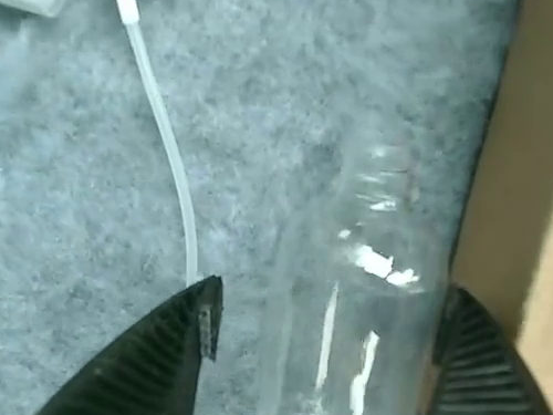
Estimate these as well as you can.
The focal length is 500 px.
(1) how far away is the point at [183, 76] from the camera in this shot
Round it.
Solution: About 13 centimeters from the camera.
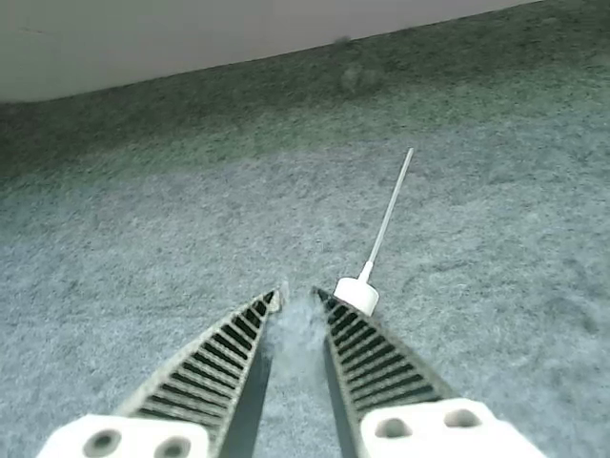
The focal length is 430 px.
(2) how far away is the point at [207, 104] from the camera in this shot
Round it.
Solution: About 42 centimeters from the camera.
